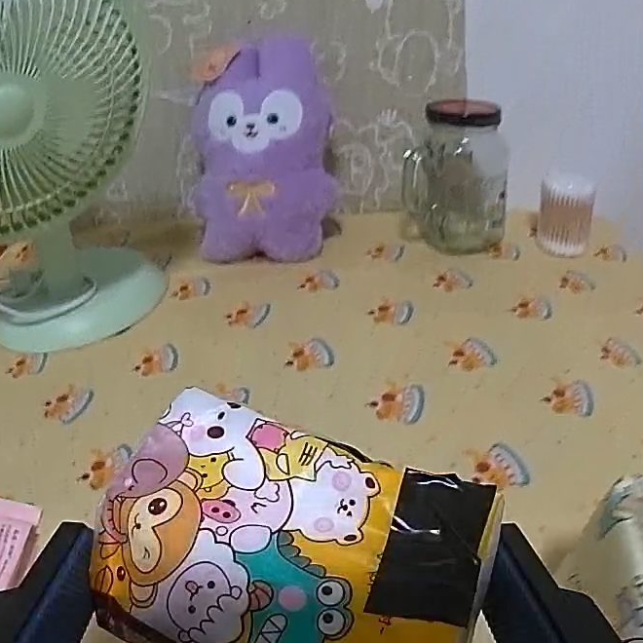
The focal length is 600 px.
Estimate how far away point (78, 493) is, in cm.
34.7
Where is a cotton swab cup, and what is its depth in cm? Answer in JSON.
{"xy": [567, 215], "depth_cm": 52.5}
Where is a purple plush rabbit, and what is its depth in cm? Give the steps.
Location: (258, 165)
Opposite edges: (200, 149), (328, 148)
Span in the image = √((328 − 200)² + (149 − 148)²) = 128 px
Actual span ≈ 12.3 cm
Depth = focal length × actual span / span in the image = 600 × 12.3 / 128 = 57.7 cm
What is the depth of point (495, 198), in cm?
52.9
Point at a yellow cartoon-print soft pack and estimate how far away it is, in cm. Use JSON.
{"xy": [293, 566], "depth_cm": 10.0}
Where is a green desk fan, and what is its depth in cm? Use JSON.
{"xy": [11, 165], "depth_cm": 35.5}
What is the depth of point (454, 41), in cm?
54.1
